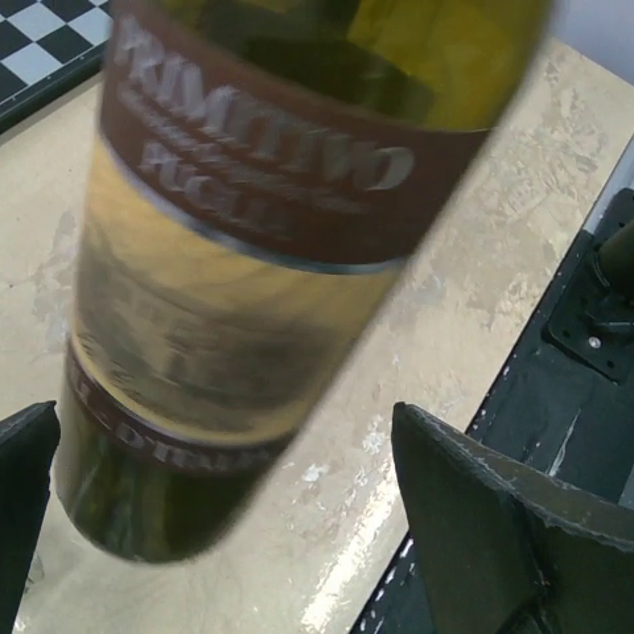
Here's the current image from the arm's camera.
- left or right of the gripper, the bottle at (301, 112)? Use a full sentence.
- To line up with the bottle at (301, 112), the gripper must shift right.
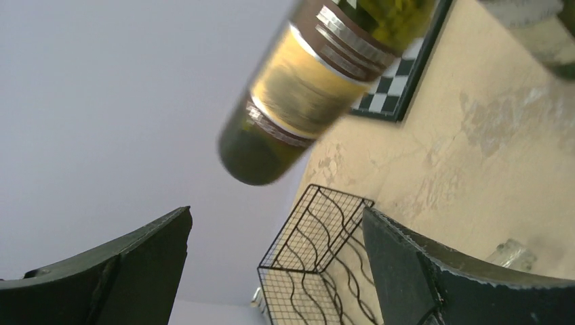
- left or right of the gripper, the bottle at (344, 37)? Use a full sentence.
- To line up with the bottle at (344, 37), the gripper must shift right.
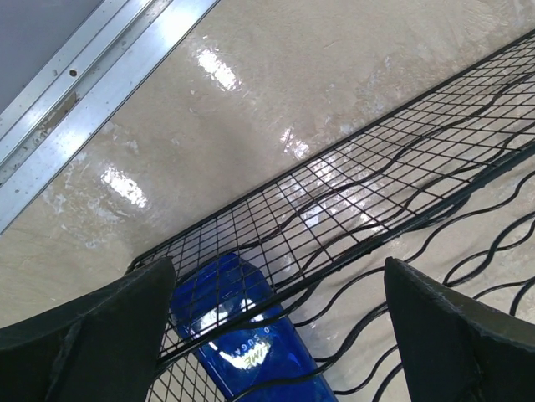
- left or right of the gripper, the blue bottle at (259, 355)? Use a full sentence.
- To line up with the blue bottle at (259, 355), the gripper must shift left.
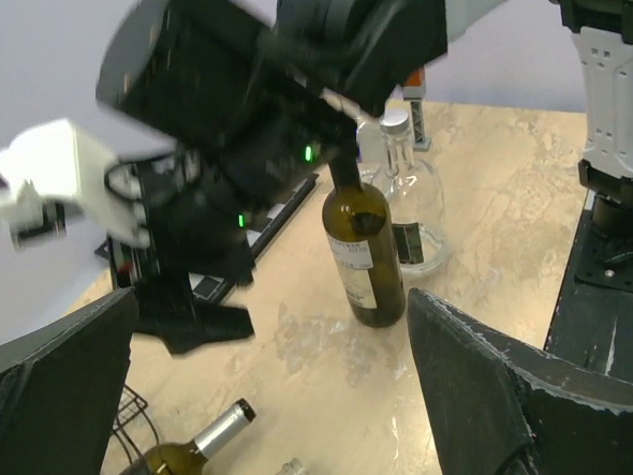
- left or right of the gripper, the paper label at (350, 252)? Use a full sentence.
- To line up with the paper label at (350, 252), the gripper must shift right.
